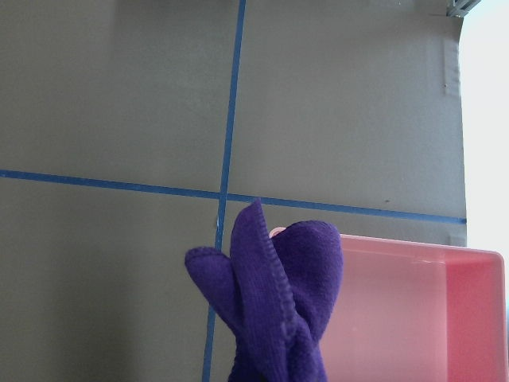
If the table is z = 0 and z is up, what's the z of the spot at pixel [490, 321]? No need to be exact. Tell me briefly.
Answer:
It's 3 inches up.
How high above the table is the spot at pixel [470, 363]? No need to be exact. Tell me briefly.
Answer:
It's 2 inches up.
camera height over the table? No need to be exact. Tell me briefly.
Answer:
It's 21 inches up.
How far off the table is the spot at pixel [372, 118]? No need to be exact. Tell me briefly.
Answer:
It's 0 inches up.
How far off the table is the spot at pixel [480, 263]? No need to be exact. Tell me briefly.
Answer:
Its height is 3 inches.
